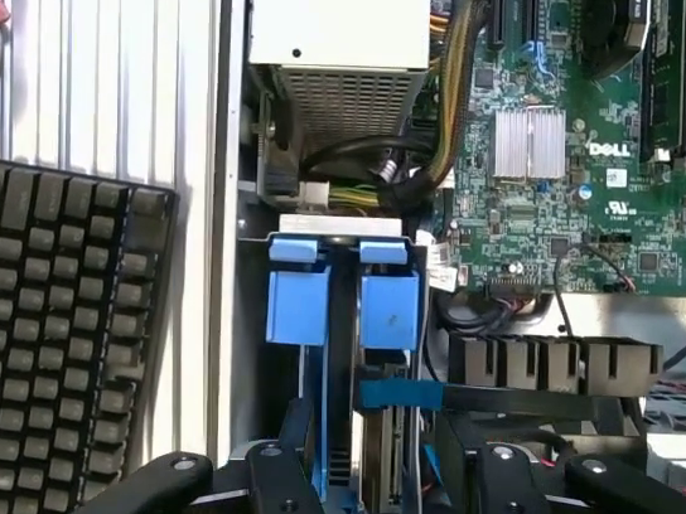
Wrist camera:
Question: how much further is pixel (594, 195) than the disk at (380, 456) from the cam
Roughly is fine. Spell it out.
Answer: thirteen centimetres

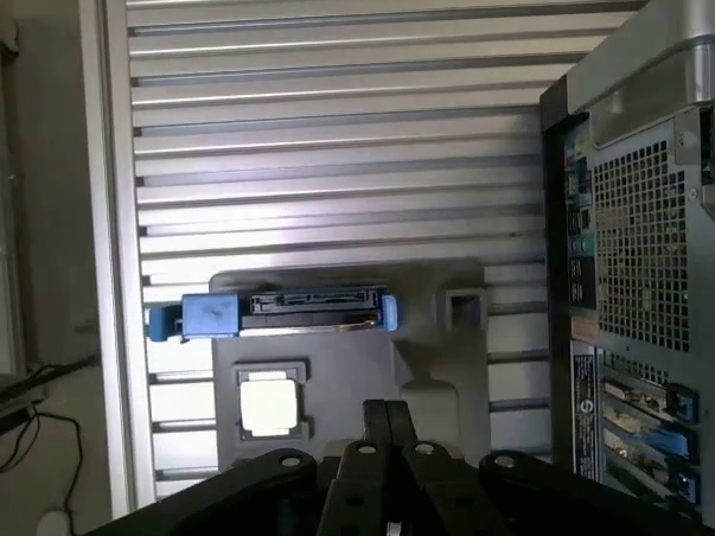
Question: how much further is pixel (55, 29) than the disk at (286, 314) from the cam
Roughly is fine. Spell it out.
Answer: ninety-seven centimetres

